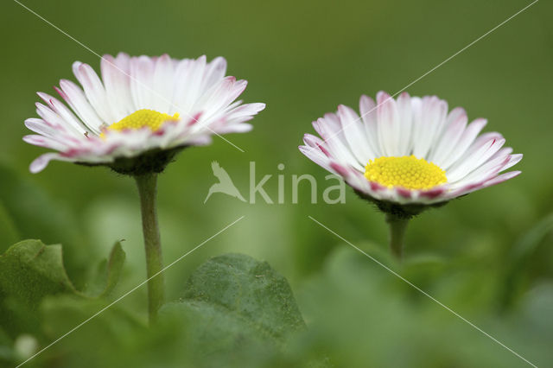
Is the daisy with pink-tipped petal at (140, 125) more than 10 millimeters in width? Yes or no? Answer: Yes
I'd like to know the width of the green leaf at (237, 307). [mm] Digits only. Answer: 12
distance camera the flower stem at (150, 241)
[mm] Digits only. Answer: 85
